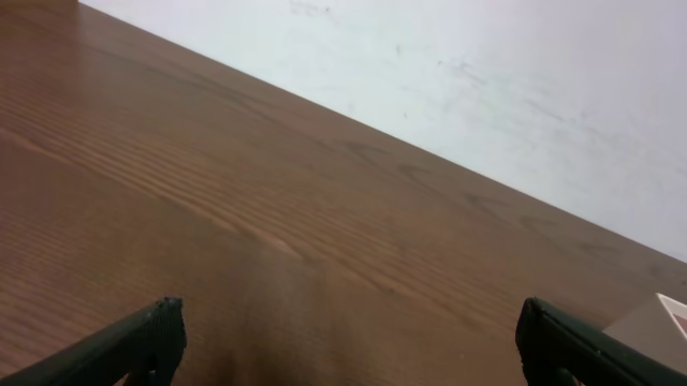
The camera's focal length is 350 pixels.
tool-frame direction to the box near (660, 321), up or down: down
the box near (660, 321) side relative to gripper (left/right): right
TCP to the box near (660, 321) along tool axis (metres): 0.13
